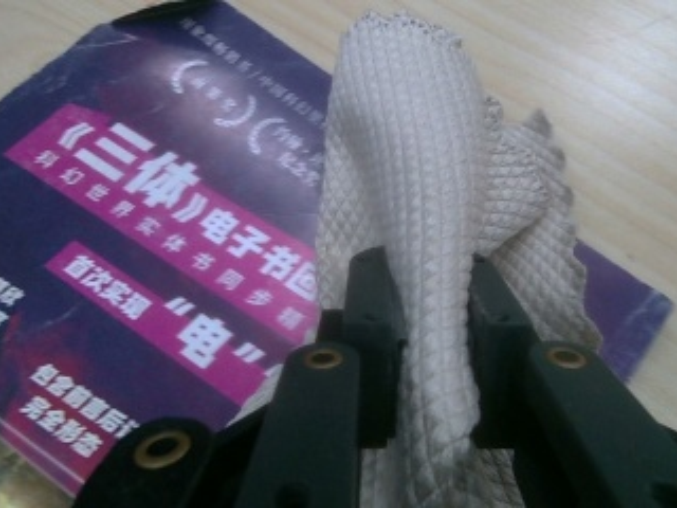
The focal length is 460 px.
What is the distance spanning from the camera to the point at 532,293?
0.312 ft

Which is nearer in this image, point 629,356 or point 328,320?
point 328,320

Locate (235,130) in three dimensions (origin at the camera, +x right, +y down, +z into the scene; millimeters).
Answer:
(-30, -37, 139)

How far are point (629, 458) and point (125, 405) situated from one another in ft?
0.338

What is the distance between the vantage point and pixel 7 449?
4.29 inches

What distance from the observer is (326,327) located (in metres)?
0.078

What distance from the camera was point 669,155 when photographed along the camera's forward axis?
13.7 cm

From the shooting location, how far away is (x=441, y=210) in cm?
8.5

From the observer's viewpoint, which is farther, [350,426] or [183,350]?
[183,350]

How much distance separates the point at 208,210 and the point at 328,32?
0.086 m

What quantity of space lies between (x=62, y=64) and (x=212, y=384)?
0.386ft

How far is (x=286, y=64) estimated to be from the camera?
0.148m

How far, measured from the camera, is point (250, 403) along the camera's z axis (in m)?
0.107

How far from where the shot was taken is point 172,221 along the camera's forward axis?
128 mm

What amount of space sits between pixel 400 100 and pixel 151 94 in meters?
0.089

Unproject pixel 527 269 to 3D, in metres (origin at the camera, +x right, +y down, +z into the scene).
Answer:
(0.041, 0.003, 0.097)

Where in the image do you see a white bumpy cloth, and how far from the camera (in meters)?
(422,170), 0.088 meters

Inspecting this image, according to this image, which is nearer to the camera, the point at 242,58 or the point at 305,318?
the point at 305,318
